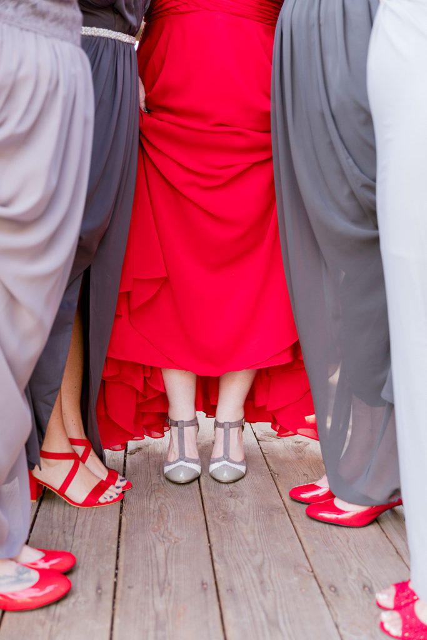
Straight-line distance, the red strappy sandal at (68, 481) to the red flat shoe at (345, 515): 0.65m.
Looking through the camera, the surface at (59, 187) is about 2.01m away.
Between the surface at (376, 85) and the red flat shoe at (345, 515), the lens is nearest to the surface at (376, 85).
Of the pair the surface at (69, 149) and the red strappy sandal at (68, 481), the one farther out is the red strappy sandal at (68, 481).
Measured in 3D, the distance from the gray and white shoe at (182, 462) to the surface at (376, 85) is 1.12m.
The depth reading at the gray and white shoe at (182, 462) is 2.66m.
